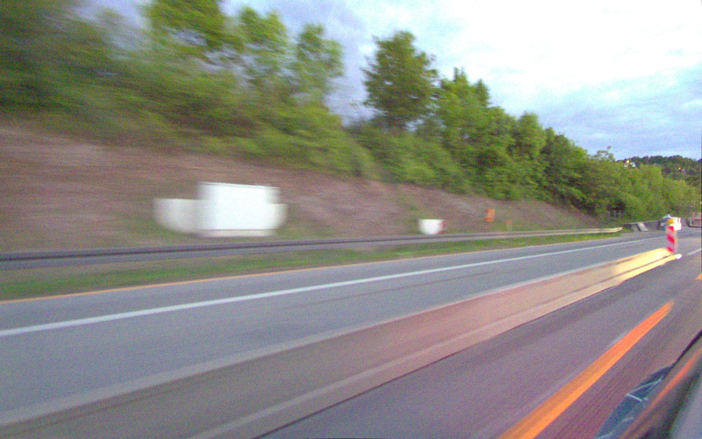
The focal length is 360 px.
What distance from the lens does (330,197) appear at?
771 inches

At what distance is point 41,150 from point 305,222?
1060cm

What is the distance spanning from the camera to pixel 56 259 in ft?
23.6

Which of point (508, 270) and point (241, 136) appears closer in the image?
point (508, 270)

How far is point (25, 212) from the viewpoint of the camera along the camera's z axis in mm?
10868

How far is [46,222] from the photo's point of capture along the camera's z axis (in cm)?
1078

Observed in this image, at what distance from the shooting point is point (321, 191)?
19934mm

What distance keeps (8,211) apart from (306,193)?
37.9 ft

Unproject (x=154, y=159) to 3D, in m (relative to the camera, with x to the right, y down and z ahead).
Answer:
(-8.63, -2.42, 16.31)

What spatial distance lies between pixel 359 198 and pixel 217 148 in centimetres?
820

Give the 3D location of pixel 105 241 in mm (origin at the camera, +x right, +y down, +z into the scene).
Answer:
(-7251, 746, 10912)

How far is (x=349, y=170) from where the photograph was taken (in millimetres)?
23682

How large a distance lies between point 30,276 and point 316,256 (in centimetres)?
715

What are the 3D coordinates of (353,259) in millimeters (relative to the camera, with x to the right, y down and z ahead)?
(214, 1372, 11834)

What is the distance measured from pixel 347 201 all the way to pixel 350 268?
33.1 ft

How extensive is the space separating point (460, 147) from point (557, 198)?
15592 millimetres

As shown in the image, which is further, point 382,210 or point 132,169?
point 382,210

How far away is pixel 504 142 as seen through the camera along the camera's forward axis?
116ft

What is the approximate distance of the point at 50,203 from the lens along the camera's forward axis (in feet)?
38.1

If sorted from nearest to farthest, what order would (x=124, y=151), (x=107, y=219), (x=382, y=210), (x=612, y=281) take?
(x=612, y=281)
(x=107, y=219)
(x=124, y=151)
(x=382, y=210)

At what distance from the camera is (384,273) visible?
9.60 meters

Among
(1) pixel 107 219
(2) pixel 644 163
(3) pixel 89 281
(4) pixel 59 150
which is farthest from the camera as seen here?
(2) pixel 644 163

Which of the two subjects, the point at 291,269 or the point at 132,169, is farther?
the point at 132,169
